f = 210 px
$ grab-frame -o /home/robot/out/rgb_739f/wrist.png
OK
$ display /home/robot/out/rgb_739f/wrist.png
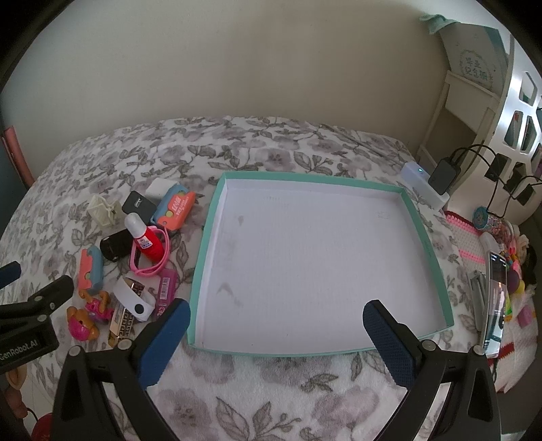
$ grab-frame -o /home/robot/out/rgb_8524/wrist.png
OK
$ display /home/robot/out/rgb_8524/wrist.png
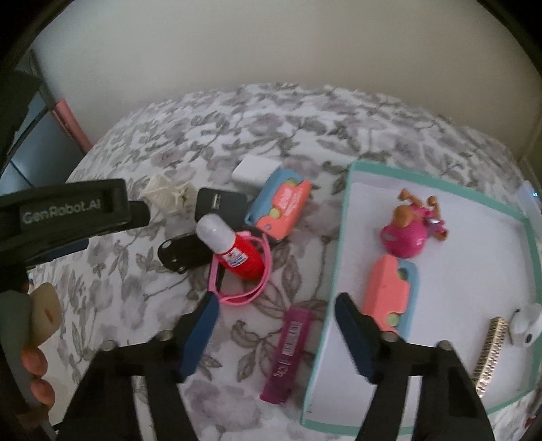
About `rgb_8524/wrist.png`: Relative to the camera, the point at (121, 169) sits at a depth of 0.33 m.
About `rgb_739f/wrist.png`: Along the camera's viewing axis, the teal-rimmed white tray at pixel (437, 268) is 0.21 m out.
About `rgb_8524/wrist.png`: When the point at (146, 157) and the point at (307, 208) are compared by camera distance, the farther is the point at (146, 157).
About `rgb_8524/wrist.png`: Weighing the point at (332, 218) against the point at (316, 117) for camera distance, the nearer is the point at (332, 218).
